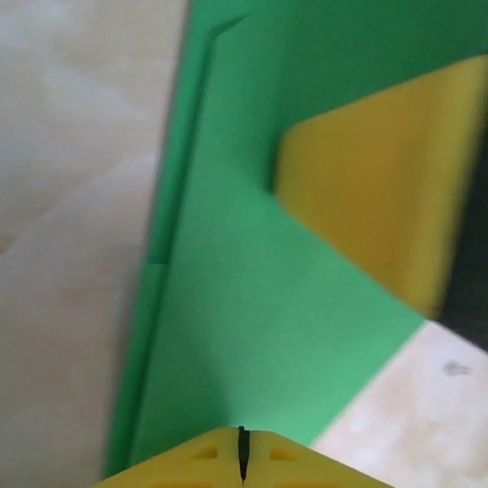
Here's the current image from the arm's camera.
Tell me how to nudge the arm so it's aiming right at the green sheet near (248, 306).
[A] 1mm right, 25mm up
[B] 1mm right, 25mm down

[A] 1mm right, 25mm up

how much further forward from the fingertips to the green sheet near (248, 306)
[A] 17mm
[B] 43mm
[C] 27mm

[A] 17mm

